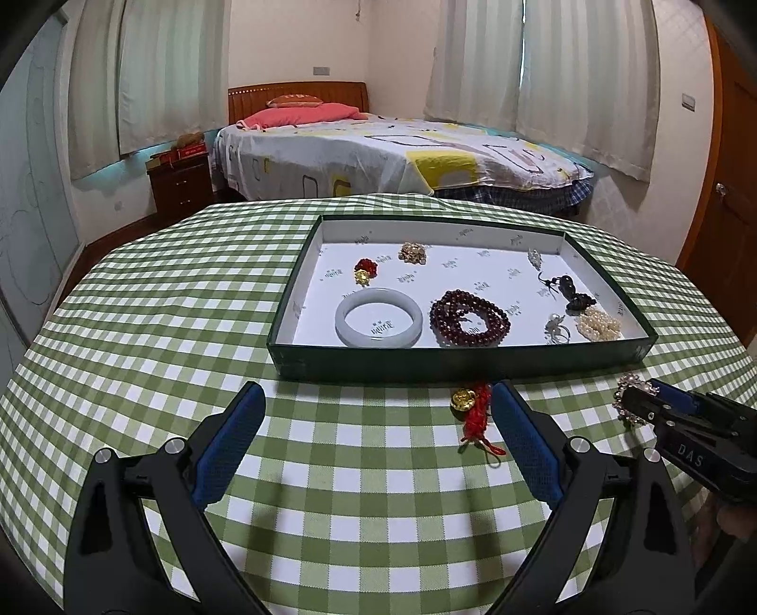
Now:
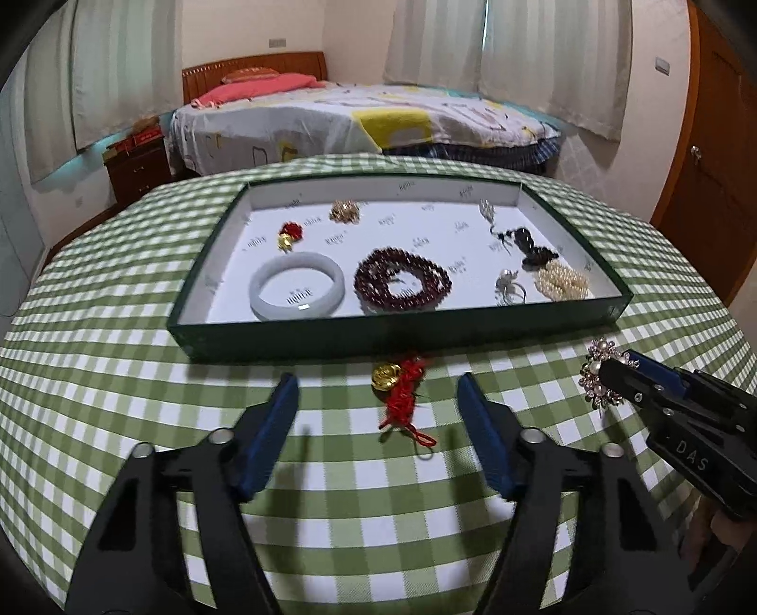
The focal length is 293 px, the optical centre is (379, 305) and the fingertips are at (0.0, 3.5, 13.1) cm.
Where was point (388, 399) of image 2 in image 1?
[467, 418]
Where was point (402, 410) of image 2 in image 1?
[479, 427]
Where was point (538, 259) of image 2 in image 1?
[580, 305]
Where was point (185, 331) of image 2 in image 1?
[284, 351]
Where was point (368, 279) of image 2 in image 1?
[443, 317]
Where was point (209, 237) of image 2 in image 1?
[293, 265]
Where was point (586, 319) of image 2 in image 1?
[618, 358]
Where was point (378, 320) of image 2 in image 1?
[454, 353]
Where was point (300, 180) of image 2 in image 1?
[370, 218]
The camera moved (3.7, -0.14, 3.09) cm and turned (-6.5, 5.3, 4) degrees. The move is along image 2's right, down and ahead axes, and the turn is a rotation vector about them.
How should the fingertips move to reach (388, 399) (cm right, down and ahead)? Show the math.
Match in image 1: (467, 418)
Lens distortion: too large to triangulate
Depth by eye ≈ 14.4 cm
Right of the camera ≈ 0.5 cm
Down from the camera ≈ 4.8 cm
From the fingertips = (right, down, depth) − fingertips = (0.5, 4.8, 14.4) − (0.0, 3.5, 13.1) = (0.5, 1.3, 1.3) cm
Would closing now pinch that exact spot? maybe
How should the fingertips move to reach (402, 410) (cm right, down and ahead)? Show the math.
Match in image 1: (479, 427)
Lens distortion: too large to triangulate
Depth by eye ≈ 13.7 cm
Right of the camera ≈ 1.1 cm
Down from the camera ≈ 5.2 cm
From the fingertips = (right, down, depth) − fingertips = (1.1, 5.2, 13.7) − (0.0, 3.5, 13.1) = (1.1, 1.7, 0.6) cm
Would closing now pinch that exact spot? no
